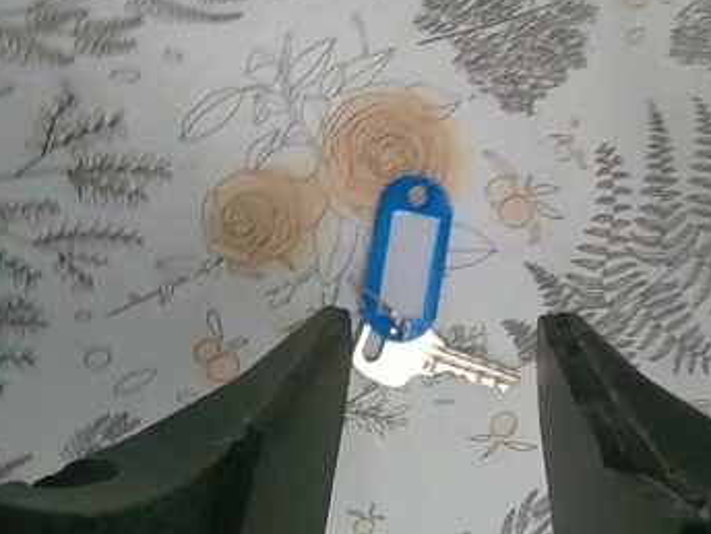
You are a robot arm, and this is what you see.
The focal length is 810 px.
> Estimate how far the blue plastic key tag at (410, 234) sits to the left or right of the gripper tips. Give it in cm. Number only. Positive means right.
-1.1
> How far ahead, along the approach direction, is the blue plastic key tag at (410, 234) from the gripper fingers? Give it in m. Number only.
0.069
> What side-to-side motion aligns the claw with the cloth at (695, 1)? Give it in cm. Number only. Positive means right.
8.2
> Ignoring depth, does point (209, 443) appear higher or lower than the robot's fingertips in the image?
lower
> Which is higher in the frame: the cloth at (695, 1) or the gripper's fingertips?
the cloth at (695, 1)
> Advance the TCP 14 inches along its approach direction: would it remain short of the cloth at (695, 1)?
no
